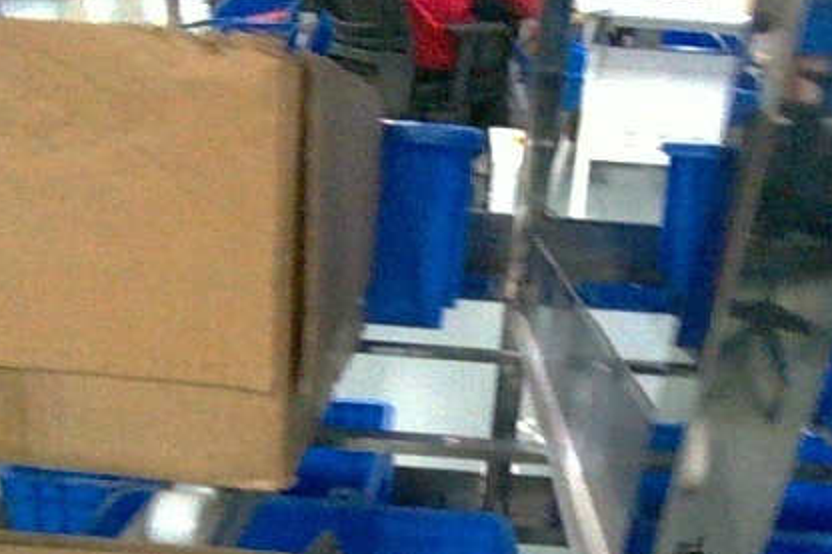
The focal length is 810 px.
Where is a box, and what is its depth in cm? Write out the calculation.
Position in the image: (39, 241)
Edges: (45, 464), (82, 26)
Apparent span = sqrt((82 - 45)^2 + (464 - 26)^2) = 440 px
Physical span ≈ 18.7 cm
Depth = focal length * physical span / apparent span = 810 * 18.7 / 440 = 34.4 cm
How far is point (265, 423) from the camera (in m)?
0.350
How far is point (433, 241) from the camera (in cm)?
71.0
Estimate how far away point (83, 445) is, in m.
0.357
